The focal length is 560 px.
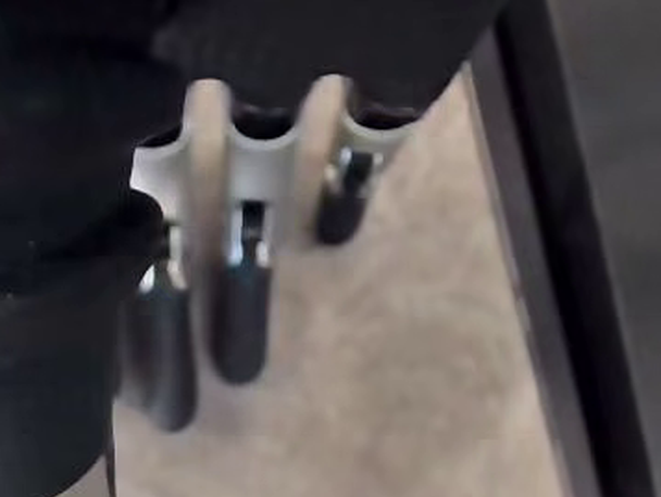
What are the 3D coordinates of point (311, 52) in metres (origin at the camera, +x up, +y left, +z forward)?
(0.026, 0.003, 0.081)

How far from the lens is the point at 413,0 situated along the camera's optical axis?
0.08 meters

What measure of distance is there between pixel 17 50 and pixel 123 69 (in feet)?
0.04

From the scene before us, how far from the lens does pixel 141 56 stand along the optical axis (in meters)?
0.05

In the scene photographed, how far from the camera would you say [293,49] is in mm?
78

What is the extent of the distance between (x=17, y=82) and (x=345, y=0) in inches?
1.77

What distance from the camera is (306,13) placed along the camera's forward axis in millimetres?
73

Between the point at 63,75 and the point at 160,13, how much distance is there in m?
0.01

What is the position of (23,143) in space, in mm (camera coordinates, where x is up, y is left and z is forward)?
(8, 24, 42)

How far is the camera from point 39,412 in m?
0.06

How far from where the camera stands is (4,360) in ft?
0.17

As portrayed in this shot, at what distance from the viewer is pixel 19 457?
0.192 ft

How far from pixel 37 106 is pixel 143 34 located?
0.049ft

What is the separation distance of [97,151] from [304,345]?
0.465 feet

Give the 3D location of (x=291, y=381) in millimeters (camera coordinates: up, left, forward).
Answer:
(-44, 12, 182)

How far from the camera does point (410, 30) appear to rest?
8.0cm

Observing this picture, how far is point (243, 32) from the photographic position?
7.1 cm
